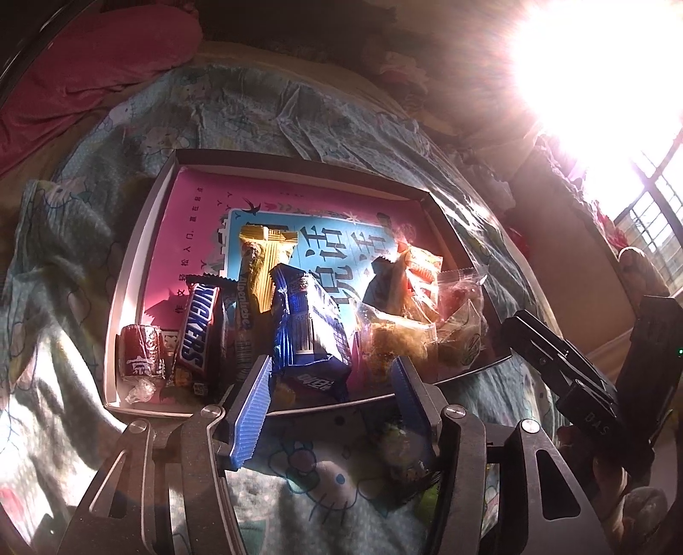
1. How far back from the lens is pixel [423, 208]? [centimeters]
31.1 centimeters
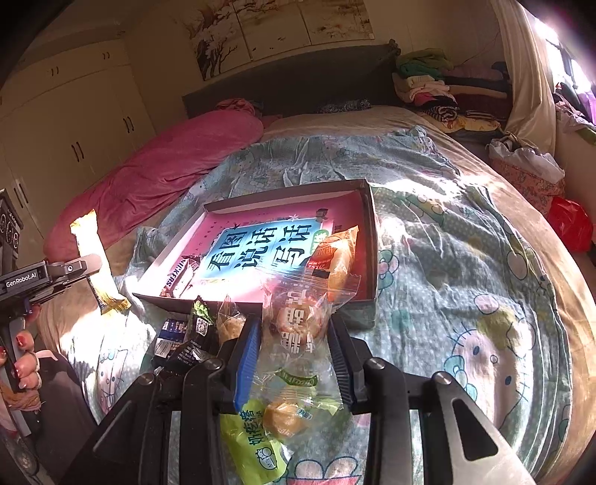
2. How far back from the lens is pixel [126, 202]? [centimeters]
56.0 centimeters
